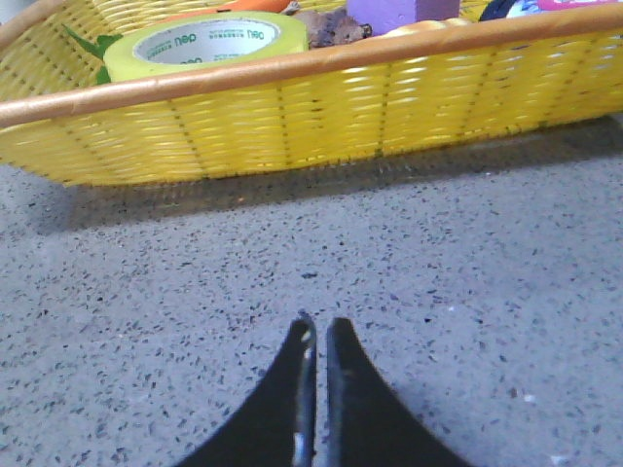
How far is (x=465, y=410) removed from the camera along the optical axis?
14.2cm

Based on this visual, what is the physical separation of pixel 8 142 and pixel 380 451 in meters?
0.21

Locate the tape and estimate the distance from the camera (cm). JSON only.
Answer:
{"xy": [206, 44], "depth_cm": 30.4}

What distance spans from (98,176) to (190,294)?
0.09m

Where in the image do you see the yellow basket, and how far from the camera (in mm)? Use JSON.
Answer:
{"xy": [321, 111], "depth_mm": 210}

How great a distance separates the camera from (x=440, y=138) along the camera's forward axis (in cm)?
24.1

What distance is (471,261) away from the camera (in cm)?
18.9

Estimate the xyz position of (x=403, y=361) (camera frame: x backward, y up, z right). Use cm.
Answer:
(-15.6, -4.5, 2.9)

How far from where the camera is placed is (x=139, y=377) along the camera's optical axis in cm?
16.2

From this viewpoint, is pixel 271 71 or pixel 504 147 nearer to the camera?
pixel 271 71

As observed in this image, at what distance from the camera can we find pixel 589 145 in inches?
9.72

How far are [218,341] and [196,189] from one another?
4.18 inches

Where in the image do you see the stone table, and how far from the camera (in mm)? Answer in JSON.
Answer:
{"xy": [293, 253], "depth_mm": 203}

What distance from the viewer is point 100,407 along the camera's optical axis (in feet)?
0.51

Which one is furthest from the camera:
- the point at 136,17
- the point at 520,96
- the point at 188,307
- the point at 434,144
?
the point at 136,17

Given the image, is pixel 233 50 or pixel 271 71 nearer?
pixel 271 71

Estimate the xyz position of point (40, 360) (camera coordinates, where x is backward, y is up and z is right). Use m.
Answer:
(-0.172, -0.049, -0.098)

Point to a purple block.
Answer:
[399, 13]

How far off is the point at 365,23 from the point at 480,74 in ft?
0.57

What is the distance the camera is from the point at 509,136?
26.1 cm

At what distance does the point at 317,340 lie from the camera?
3.95 inches
